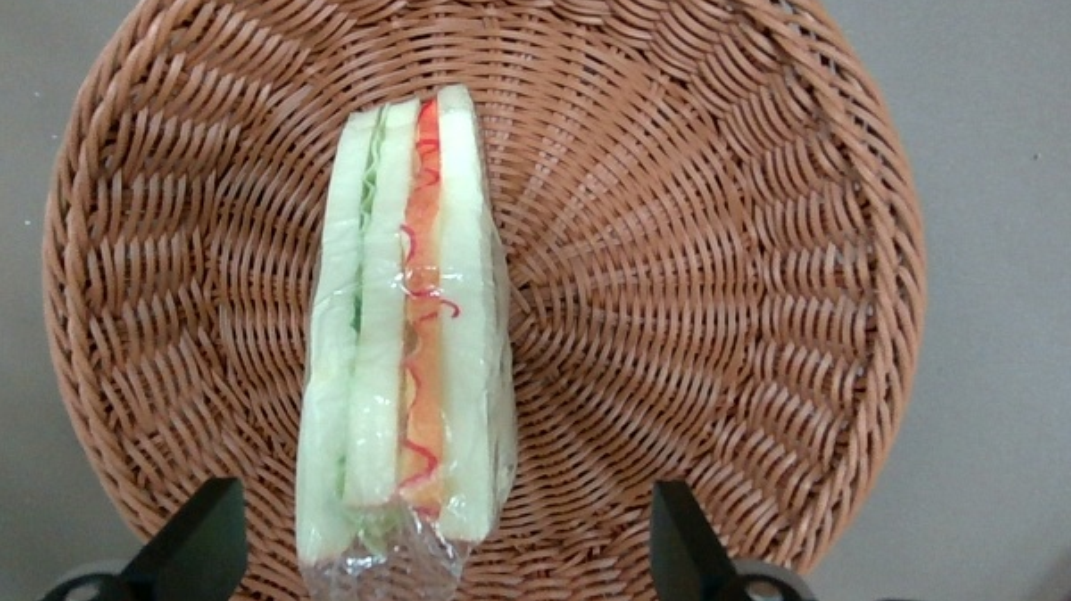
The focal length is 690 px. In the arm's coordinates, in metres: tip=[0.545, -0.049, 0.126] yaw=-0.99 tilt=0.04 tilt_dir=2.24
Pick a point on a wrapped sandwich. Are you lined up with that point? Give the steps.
Wrapped sandwich: at (406, 350)
Where the gripper would land: (455, 482)
Error right in the picture ≈ -0.014 m
Error up in the picture ≈ 0.027 m
Picture right, in the arm's axes = (cos(yaw), sin(yaw)) = (cos(-0.99), sin(-0.99)) = (0.549, -0.836)
Picture up, in the arm's axes = (-sin(yaw), cos(yaw)) = (0.836, 0.549)
Move = error right * picture right + error up * picture up = -0.014 * (0.549, -0.836) + 0.027 * (0.836, 0.549) = (0.015, 0.027) m
Goal = tip + move = (0.545, -0.049) + (0.015, 0.027) = (0.560, -0.022) m
Length of the move = sqrt(0.015^2 + 0.027^2) = 0.031 m
Lined up (within 0.02 m)? 0.031 >= 0.02, so no
